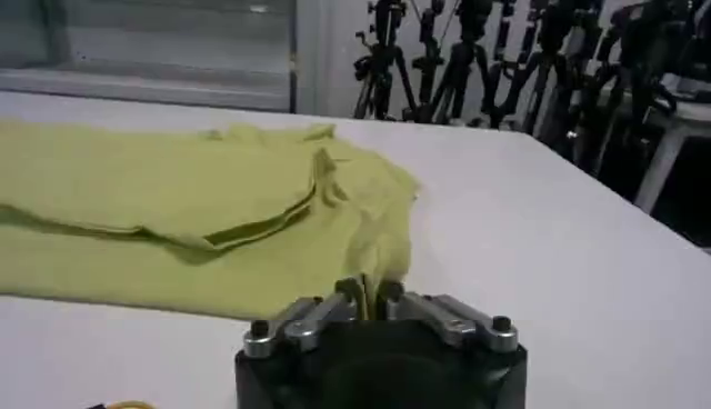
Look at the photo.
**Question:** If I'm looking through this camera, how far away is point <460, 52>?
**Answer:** I'd estimate 1195 mm.

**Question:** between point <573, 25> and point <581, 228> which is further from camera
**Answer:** Point <573, 25> is deeper.

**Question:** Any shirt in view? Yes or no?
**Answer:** Yes

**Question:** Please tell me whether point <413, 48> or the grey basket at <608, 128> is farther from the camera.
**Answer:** I can't see the grey basket here.

